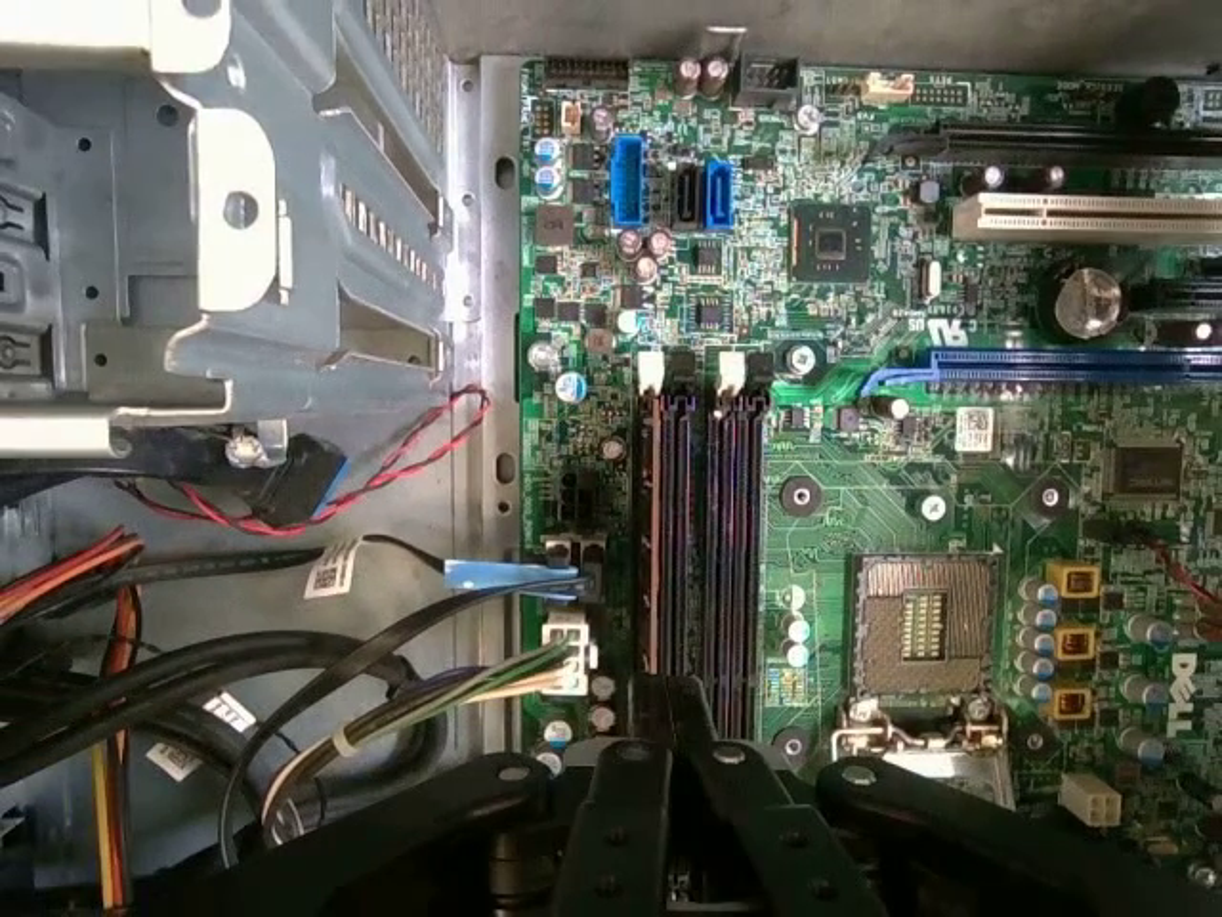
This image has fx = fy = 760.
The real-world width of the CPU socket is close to 4.1 centimeters.
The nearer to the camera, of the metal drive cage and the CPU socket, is the metal drive cage.
